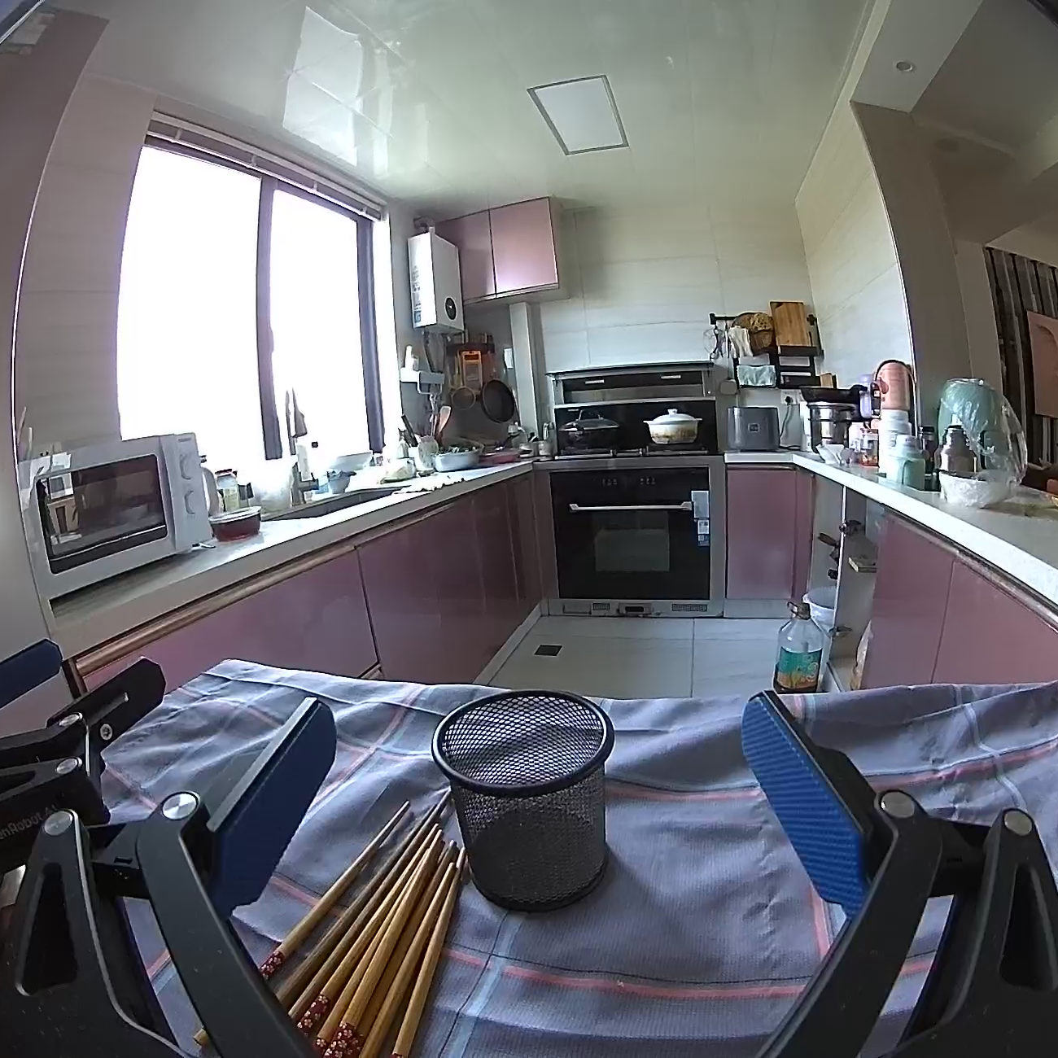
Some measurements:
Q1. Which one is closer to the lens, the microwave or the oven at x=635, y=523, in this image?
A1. the microwave

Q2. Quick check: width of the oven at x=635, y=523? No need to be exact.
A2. 0.8 m

